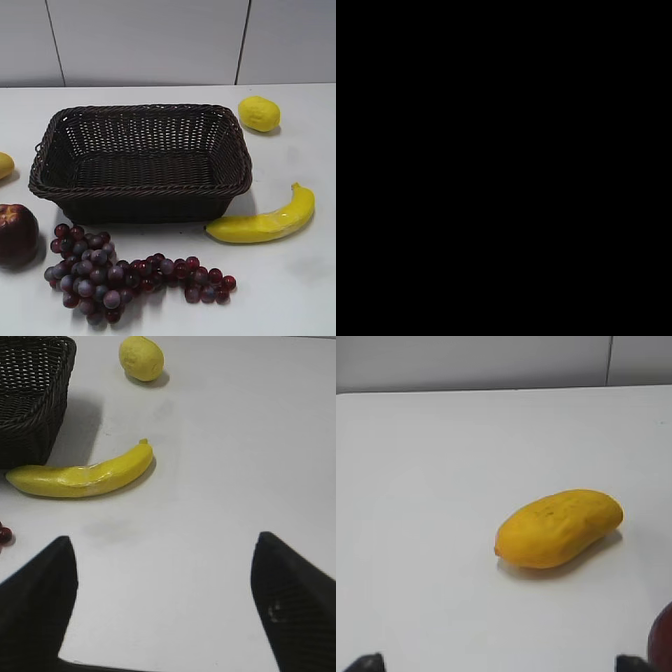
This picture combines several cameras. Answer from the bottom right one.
### Jaw opening for the mango at (559, 528) in millimeters?
That'd be about 62 millimeters.

### How far away from the viewer does the mango at (559, 528) sit in millimeters?
I'd estimate 438 millimeters.

### What's the real length of the mango at (559, 528), longest dimension in millimeters?
Estimated 119 millimeters.

